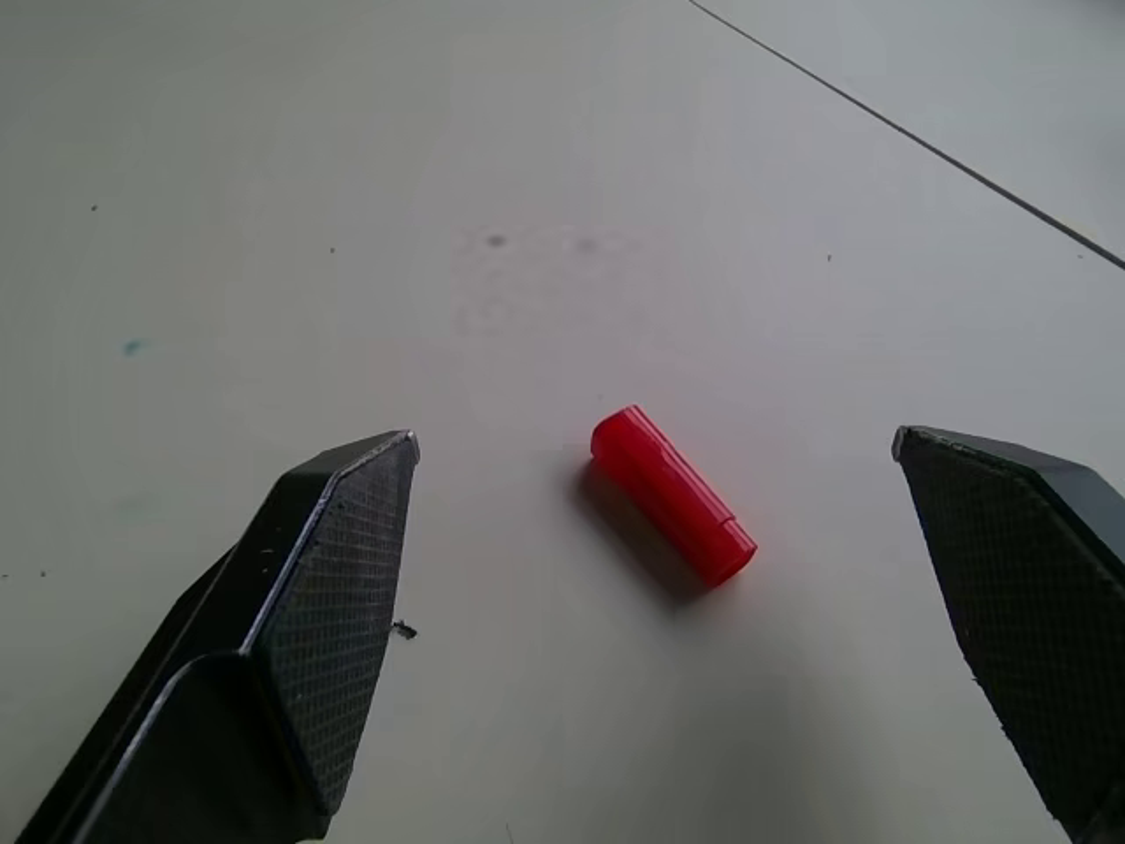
Operator: For my lab report, what is the width of the red cap located at [630, 449] (mm)? Answer in JSON.
Robot: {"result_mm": 11}
Operator: Next: overall length of the red cap located at [630, 449]. Use mm. Answer in JSON.
Robot: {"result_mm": 34}
Operator: depth of the red cap located at [630, 449]
Use mm. Answer in JSON.
Robot: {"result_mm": 123}
